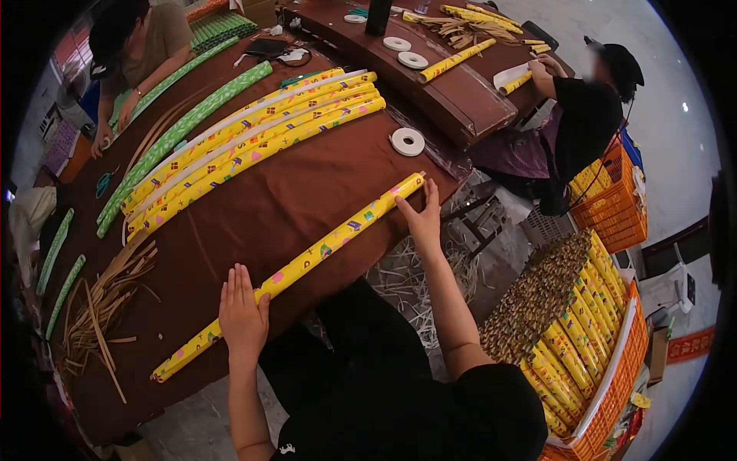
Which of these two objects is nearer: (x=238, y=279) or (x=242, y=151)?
(x=238, y=279)

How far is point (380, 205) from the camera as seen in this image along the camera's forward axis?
424mm

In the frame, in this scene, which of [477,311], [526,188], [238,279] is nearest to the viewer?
[238,279]

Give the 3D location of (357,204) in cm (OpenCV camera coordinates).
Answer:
(-2.1, -5.0, 44.5)

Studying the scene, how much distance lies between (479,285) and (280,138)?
1.56 m

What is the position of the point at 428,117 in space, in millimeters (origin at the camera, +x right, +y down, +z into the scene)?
(153, -287, 534)

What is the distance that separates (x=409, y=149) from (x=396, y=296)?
2.750 ft

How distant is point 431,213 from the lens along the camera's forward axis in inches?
16.11

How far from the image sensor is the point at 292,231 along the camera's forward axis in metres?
0.42

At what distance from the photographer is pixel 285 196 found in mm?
433

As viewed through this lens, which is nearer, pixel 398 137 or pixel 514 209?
pixel 398 137

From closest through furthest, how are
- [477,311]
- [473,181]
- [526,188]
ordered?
[526,188] → [473,181] → [477,311]

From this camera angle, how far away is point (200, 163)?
0.40 m

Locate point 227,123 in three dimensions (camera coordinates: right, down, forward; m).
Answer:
(-0.324, -0.248, 0.430)

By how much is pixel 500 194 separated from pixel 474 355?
730mm

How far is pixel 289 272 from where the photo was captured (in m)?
0.37

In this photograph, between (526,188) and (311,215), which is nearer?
(311,215)

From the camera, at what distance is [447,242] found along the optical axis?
1282mm

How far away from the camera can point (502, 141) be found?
0.77m

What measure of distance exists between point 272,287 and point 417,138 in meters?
0.43

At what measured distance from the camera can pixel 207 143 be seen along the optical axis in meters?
0.41

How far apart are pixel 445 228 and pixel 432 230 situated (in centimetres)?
96.8

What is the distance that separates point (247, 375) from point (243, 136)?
0.47 metres
